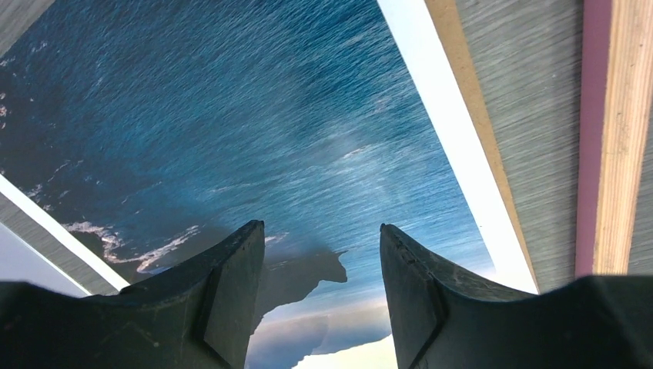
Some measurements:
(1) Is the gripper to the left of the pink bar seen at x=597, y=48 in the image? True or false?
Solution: True
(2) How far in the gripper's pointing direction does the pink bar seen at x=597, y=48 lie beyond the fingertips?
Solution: The pink bar seen at x=597, y=48: 4.3cm.
